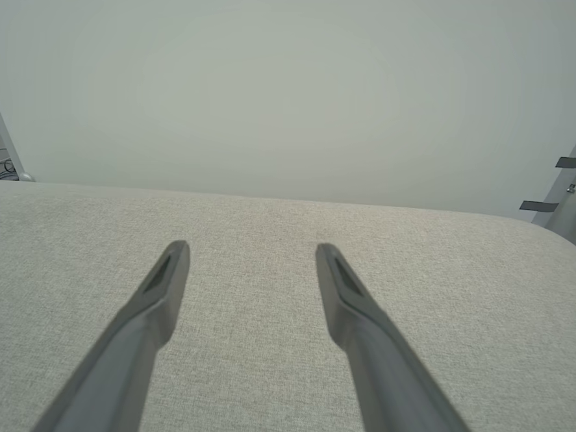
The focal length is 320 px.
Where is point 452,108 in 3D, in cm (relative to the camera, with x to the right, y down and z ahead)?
(26.8, -17.8, 56.8)

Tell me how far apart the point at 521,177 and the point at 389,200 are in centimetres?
22.2

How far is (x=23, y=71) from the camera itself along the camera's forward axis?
588 mm

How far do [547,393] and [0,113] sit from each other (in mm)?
1011

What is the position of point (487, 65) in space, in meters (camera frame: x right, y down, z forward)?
(0.302, -0.229, 0.529)

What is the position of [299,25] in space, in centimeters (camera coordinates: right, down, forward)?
(1.8, -30.1, 51.2)

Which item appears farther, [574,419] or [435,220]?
[435,220]

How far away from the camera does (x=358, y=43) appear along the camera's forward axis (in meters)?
0.523

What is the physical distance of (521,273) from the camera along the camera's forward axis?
1.198 feet

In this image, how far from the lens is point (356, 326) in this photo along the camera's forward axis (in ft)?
0.263

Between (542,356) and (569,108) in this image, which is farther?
(569,108)

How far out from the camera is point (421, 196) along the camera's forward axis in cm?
66.1

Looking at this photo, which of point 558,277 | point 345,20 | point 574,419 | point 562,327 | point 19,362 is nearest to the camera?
point 19,362

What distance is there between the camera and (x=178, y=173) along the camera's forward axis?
2.251 feet

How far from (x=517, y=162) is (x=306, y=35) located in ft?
1.396

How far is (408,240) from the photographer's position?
1.297ft

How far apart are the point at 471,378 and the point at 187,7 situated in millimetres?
608

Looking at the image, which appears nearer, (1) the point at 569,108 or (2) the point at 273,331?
(2) the point at 273,331

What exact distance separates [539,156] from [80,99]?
868mm

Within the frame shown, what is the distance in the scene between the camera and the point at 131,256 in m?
0.316

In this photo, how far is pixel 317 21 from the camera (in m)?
0.509

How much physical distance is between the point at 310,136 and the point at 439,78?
22.0 cm

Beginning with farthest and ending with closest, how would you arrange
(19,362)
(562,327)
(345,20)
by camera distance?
(345,20) → (562,327) → (19,362)
